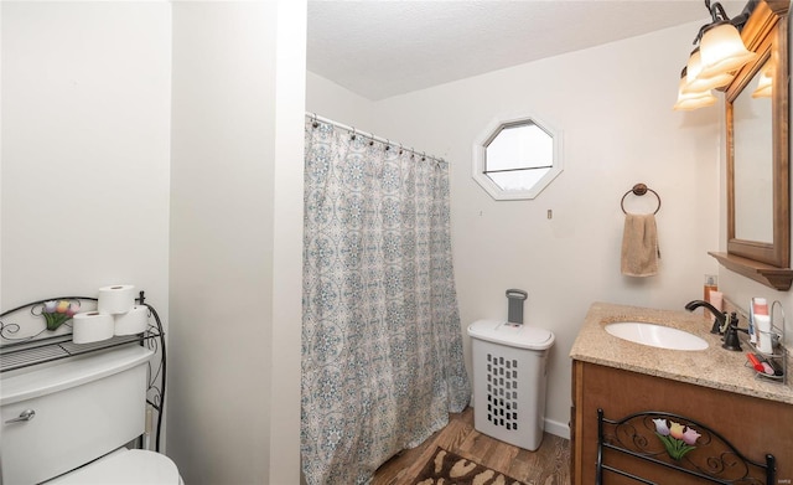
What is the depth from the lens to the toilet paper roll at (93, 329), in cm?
121.6
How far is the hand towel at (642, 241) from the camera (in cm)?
178.4
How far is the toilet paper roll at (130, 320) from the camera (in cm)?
133.7
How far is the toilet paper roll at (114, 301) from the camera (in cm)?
130.2
